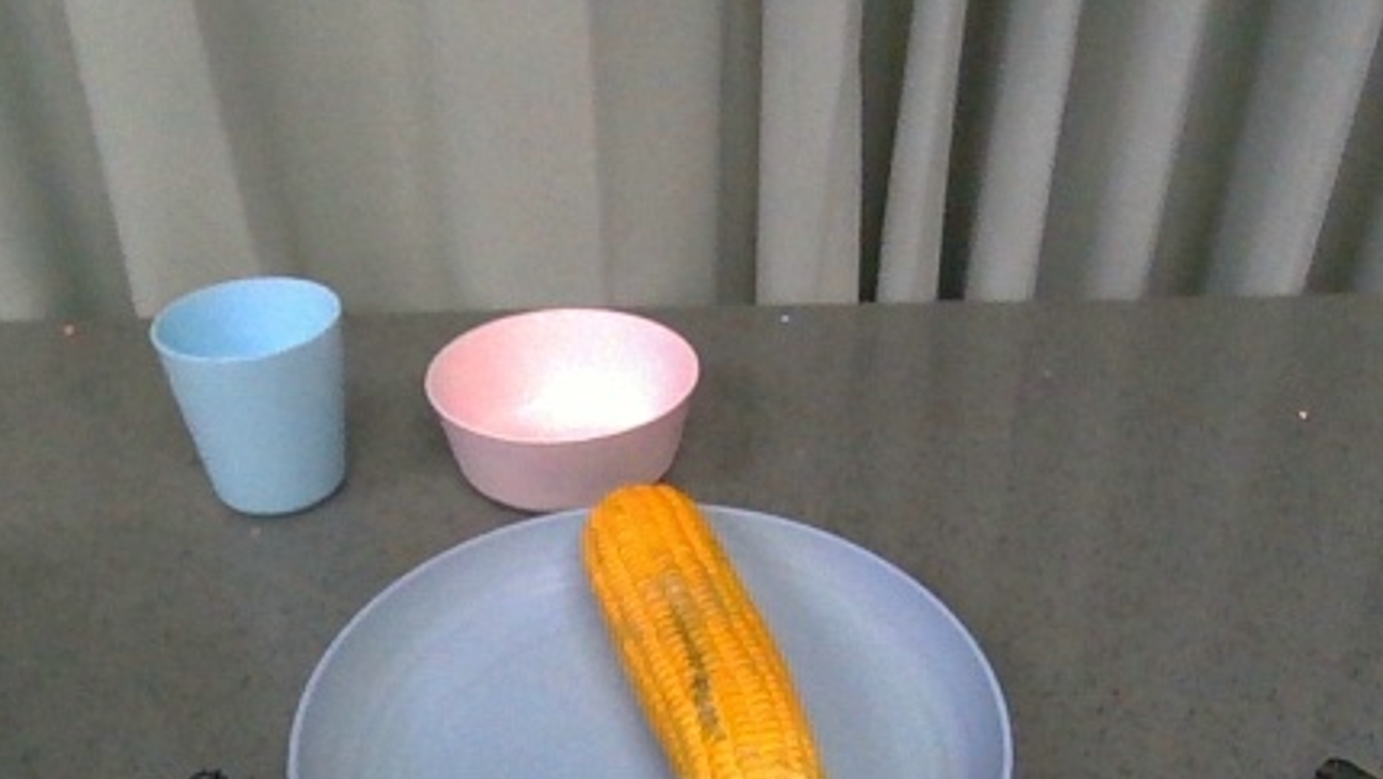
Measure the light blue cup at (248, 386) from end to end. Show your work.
Physical size ~ 10.0 cm
Endpoints: (246, 281), (252, 513)
Apparent size = sqrt((252 - 246)**2 + (513 - 281)**2) = 232 px
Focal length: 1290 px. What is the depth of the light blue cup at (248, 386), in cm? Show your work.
Distance = focal length * physical size / apparent size = 1290 * 10.0 / 232 = 55.6 cm
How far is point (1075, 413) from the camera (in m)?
0.611
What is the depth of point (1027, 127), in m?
0.650
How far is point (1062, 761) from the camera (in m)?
0.419
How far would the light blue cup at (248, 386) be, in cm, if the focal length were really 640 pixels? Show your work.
Distance = focal length * physical size / apparent size = 640 * 10.0 / 232 = 27.6 cm
